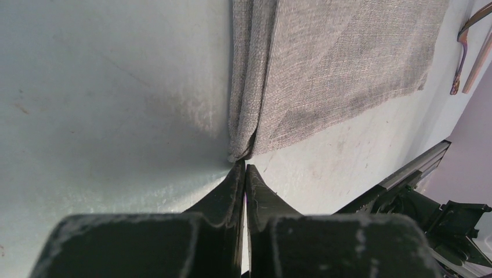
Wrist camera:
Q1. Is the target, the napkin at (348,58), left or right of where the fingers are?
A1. right

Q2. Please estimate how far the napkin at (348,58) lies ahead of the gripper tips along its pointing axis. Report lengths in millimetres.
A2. 72mm

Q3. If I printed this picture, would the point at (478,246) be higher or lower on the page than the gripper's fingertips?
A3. lower

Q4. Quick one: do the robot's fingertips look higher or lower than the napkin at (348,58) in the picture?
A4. lower

